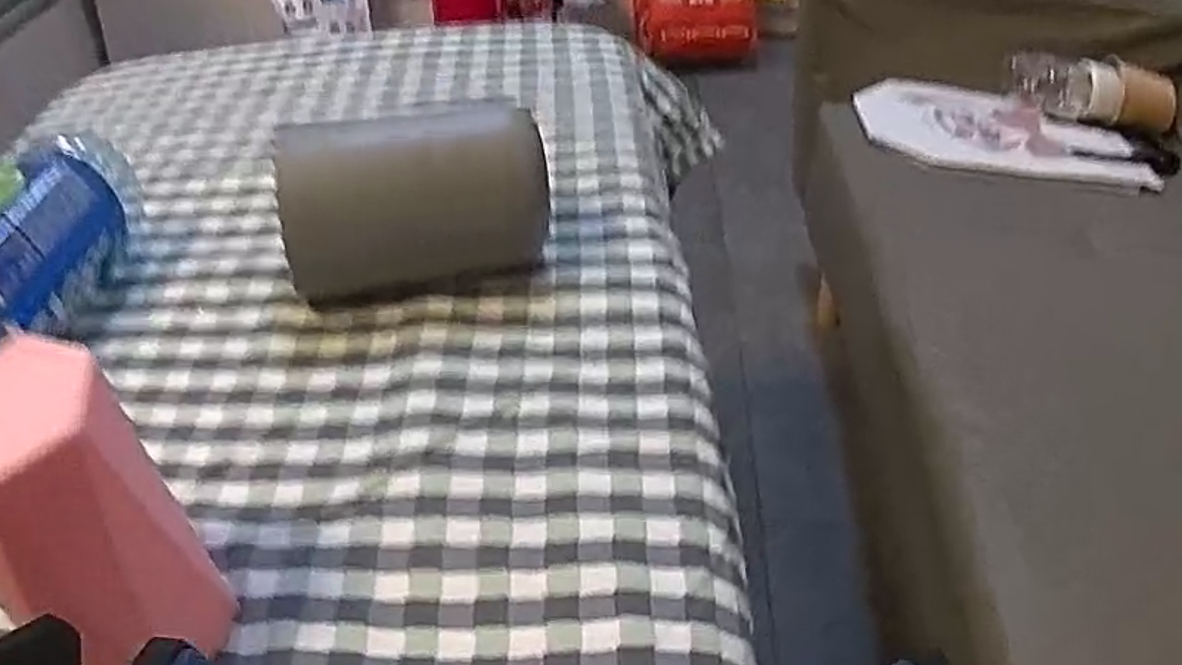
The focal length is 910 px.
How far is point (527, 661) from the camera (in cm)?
24.1
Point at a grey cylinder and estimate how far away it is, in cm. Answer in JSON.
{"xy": [422, 199], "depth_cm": 32.8}
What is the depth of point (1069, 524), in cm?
52.2
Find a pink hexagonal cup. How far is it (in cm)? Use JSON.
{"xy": [46, 485], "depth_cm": 18.1}
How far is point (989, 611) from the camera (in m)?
0.493
